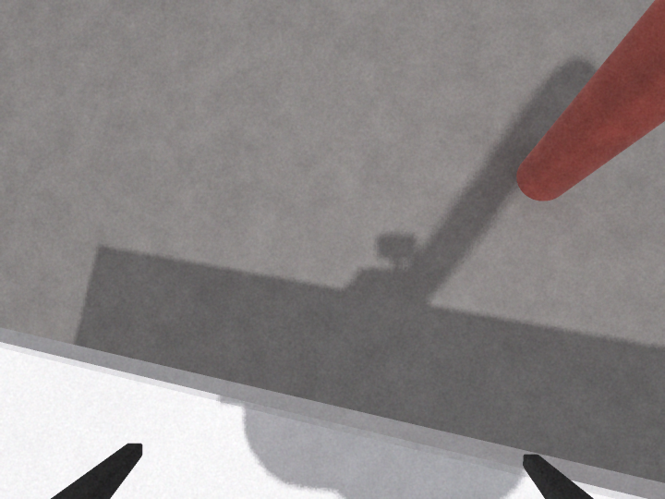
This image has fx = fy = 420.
Please estimate the fingertips' distance from the spot at x=309, y=470. No need to be exact.
Answer:
69 mm.
Gripper-to-spot at x=493, y=456 alignment offset, please. No need to be exact.
Answer:
62 mm right / 33 mm down.
In this image, is the spot at x=72, y=430 less than 300 mm from the tips of the fingers? Return a boolean.
Answer:
True
Would a 30 mm advance of the TCP along its approach vector fall short of the spot at x=493, y=456? Return a boolean.
Answer:
True
